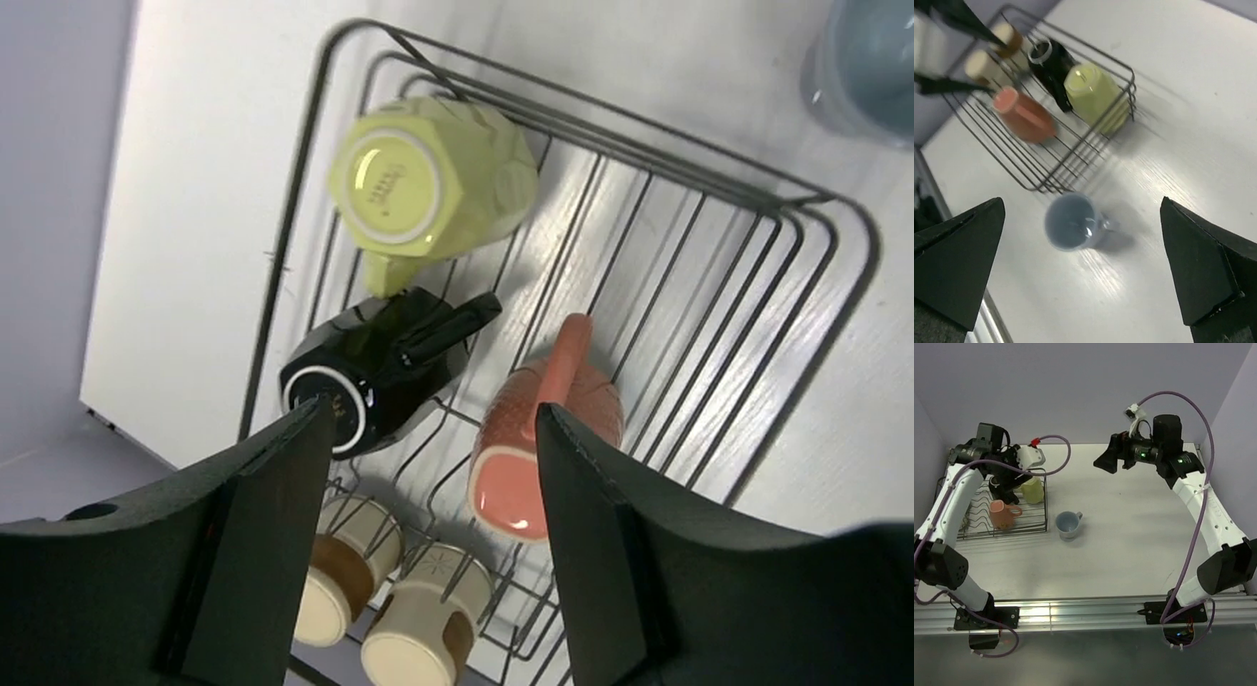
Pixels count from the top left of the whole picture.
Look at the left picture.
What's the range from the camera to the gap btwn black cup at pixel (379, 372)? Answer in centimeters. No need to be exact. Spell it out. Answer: twenty-eight centimetres
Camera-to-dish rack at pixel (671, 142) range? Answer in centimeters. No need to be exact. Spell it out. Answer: thirty-two centimetres
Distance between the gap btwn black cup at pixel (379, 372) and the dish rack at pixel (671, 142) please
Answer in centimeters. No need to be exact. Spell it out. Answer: twenty-one centimetres
